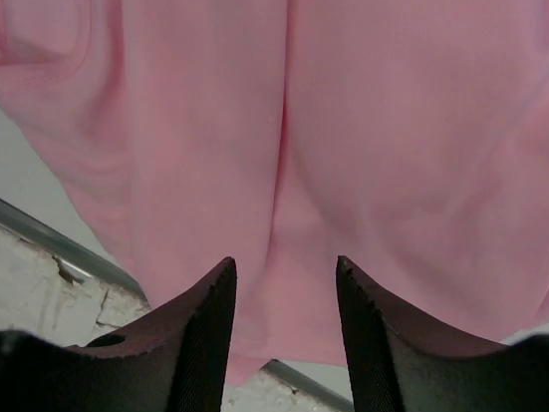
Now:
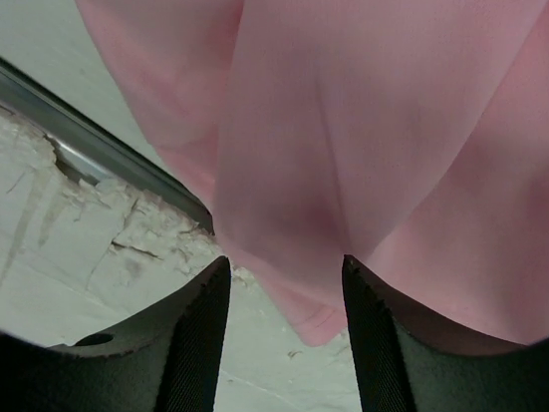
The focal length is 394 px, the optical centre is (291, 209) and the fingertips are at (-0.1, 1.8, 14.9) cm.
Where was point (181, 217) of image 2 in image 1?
[136, 299]
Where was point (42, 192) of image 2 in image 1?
[52, 291]
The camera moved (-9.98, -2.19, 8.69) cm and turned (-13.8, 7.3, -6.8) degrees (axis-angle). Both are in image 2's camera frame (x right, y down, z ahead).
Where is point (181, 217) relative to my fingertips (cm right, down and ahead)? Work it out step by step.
In image 1: (136, 299)
Lens distortion: small
Corrected for the turn = (136, 299) rotated by (13.8, -7.3, 6.8) degrees = (74, 183)
Disparity in x = 74 - 181 = -107 px
Pixels from centre = 74 - 291 = -217 px
Depth = (focal length * move right - pixels from centre * move ahead) / disparity = (394 * (-9.98) - (-217) * 8.69) / (-107) = (-3932.12 - (-1885.73)) / (-107) = -2046.39 / (-107) = 19.1 cm
Right of the camera = (x - centre x) * depth / focal length = (181 - 291) * 19.1 / 394 = -5.3 cm
Down from the camera = (y - centre y) * depth / focal length = (217 - 209) * 19.1 / 394 = 0.4 cm
From the fingertips = (right, down, depth) - fingertips = (-5.3, 0.4, 19.1) - (-0.1, 1.8, 14.9) = (-5.2, -1.4, 4.2) cm
Would the fingertips close on that exact spot? no
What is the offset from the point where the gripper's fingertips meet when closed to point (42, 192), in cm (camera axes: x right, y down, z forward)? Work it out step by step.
In image 1: (52, 291)
Lens distortion: small
Corrected for the turn = (52, 291) rotated by (13.8, -7.3, 6.8) degrees = (-22, 164)
Disparity in x = -22 - 42 = -64 px
Pixels from centre = -22 - 291 = -313 px
Depth = (focal length * move right - pixels from centre * move ahead) / disparity = (394 * (-9.98) - (-313) * 8.69) / (-64) = (-3932.12 - (-2719.97)) / (-64) = -1212.15 / (-64) = 18.9 cm
Right of the camera ≈ -12.1 cm
Down from the camera ≈ -0.9 cm
From the fingertips = (right, down, depth) - fingertips = (-12.1, -0.9, 18.9) - (-0.1, 1.8, 14.9) = (-12.0, -2.7, 4.0) cm
Would the fingertips close on that exact spot? no
